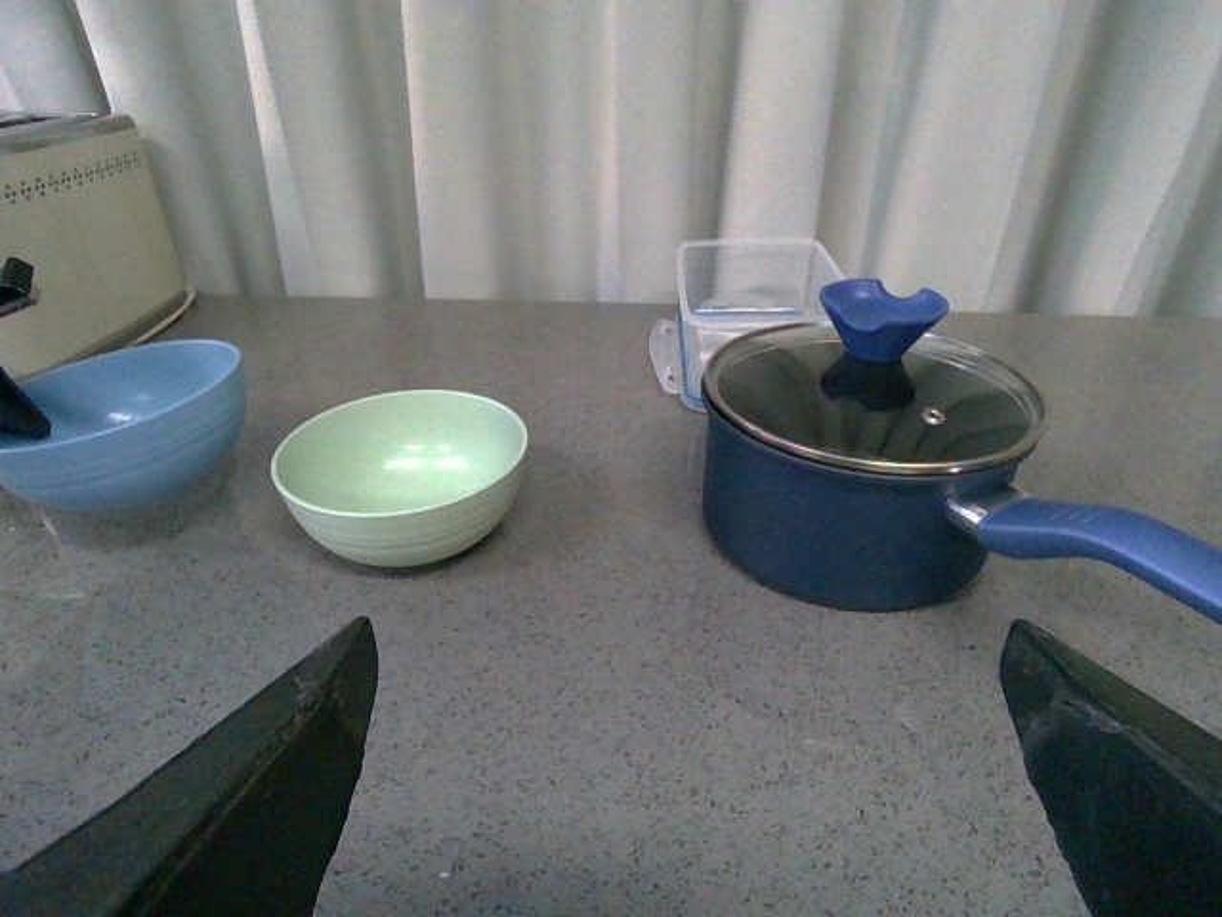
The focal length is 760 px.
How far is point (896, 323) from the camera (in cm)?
34.8
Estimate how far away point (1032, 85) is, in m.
0.635
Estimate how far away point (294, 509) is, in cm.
37.1
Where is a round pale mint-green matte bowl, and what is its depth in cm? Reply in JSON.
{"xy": [396, 478], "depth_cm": 46.2}
